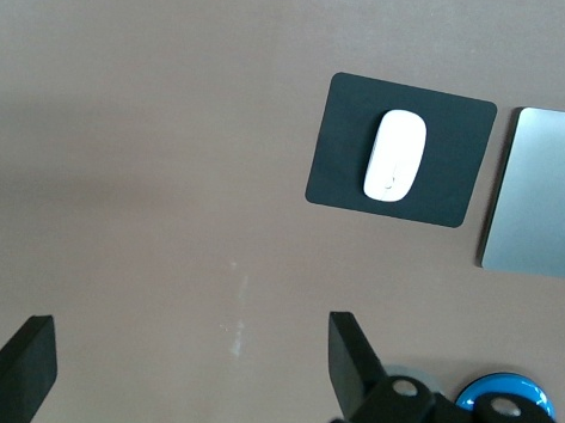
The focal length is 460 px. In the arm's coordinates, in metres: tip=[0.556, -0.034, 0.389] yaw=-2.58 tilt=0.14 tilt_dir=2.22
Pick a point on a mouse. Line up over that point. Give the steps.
Mouse: at (395, 157)
Spot straight below the gripper: (210, 125)
Gap right in the image ≈ 0.217 m
Gap up in the image ≈ -0.040 m
Image right, in the arm's axes = (cos(yaw), sin(yaw)) = (cos(-2.58), sin(-2.58)) = (-0.846, -0.533)
Image up, in the arm's axes = (-sin(yaw), cos(yaw)) = (0.533, -0.846)
Move = gap right × image right + gap up × image up = 0.217 × (-0.846, -0.533) + (-0.040) × (0.533, -0.846) = (-0.205, -0.082) m
Target = tip + move = (0.556, -0.034) + (-0.205, -0.082) = (0.351, -0.116) m
Length of the move = √((-0.205)² + (-0.082)²) = 0.221 m
Already lined up (within 0.02 m)? 0.221 ≥ 0.02, so no
